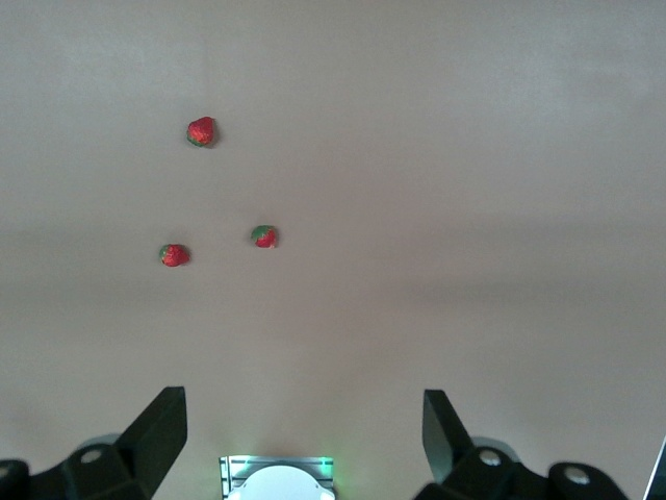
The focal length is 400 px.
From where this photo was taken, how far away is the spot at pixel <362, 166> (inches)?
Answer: 21.6 in
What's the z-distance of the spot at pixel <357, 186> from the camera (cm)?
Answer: 55.6 cm
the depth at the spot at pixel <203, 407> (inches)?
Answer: 26.1 in
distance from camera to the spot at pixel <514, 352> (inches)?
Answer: 25.2 in
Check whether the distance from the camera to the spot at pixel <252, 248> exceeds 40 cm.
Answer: yep
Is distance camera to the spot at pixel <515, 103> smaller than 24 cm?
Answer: nope
